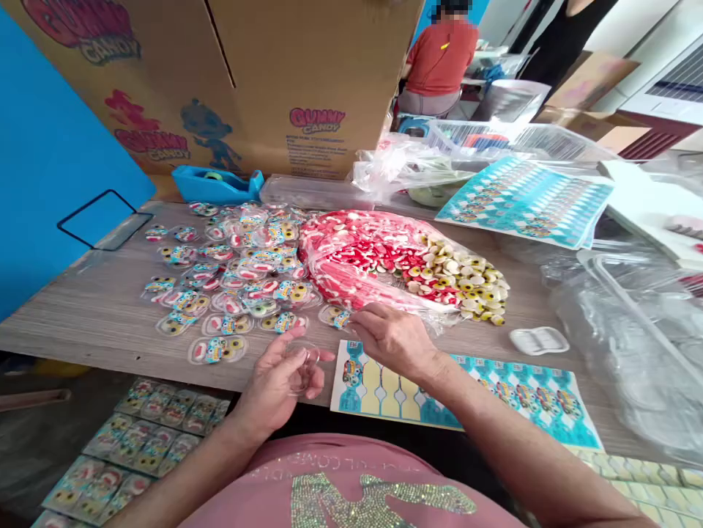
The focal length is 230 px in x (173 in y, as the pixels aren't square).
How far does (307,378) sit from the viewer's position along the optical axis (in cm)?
29.1

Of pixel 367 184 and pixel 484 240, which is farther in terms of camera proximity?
pixel 484 240

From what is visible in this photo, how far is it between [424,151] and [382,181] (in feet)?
0.79

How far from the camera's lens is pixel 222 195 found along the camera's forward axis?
523mm

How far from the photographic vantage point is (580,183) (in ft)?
1.88

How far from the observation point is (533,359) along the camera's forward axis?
1.308ft

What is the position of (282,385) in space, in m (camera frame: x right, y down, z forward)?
(-0.076, 0.175, 0.243)

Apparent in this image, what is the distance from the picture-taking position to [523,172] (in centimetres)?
56.8

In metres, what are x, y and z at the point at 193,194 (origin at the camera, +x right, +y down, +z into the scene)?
(-0.383, -0.223, 0.515)

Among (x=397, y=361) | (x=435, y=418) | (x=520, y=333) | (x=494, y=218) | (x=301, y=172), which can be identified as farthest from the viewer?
(x=301, y=172)

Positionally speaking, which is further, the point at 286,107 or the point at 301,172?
the point at 301,172

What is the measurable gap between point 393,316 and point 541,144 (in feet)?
3.40

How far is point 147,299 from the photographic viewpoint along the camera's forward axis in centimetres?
35.5

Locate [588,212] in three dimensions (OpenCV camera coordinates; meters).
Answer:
(0.430, -0.125, 0.488)

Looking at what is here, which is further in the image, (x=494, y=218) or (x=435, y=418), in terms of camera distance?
(x=494, y=218)

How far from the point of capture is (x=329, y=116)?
42.8 cm

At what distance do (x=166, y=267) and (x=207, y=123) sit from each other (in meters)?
0.40

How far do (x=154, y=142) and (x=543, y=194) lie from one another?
0.86 metres

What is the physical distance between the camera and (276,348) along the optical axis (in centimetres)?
29.4

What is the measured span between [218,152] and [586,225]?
770 mm

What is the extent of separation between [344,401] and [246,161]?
26.42 inches

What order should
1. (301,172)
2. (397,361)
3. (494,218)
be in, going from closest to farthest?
(397,361) < (494,218) < (301,172)

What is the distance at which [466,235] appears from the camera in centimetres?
61.6
